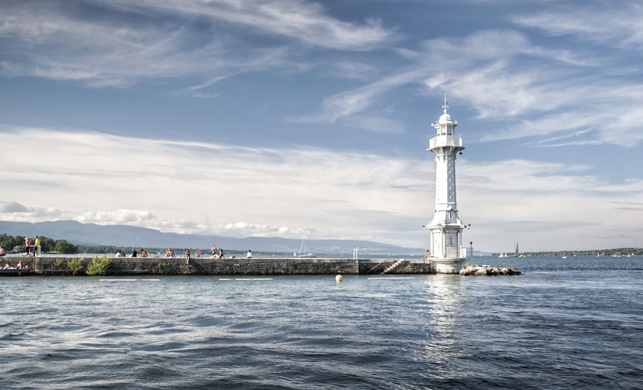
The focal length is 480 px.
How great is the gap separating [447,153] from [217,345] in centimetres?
4021

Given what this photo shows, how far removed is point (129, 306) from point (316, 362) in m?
13.0

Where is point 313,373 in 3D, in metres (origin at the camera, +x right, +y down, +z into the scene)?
(-0.16, 3.73, 10.12)

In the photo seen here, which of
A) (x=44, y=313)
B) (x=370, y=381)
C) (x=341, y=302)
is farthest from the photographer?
(x=341, y=302)

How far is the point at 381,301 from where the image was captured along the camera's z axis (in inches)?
965

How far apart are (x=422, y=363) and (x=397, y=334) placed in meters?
3.76

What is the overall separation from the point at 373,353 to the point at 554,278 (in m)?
47.3

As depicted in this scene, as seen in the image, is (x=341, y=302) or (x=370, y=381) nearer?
(x=370, y=381)

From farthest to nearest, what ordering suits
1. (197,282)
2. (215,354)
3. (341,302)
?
(197,282) → (341,302) → (215,354)

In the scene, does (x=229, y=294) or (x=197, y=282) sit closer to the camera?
(x=229, y=294)

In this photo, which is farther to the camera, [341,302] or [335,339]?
[341,302]

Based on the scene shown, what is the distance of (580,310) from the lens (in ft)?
70.7

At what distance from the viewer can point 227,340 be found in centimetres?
1355

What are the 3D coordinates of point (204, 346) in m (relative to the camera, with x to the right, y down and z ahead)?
(-3.06, 3.95, 12.67)

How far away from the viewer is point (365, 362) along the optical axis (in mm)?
11069

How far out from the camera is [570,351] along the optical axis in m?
12.5

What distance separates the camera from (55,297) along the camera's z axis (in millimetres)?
24498

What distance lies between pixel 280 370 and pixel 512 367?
16.8 ft

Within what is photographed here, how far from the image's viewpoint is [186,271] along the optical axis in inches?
1665

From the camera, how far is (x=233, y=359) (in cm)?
1126

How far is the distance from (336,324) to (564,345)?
7113mm

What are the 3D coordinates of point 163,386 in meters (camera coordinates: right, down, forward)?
(-2.91, 3.53, 8.94)

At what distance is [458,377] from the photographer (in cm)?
995
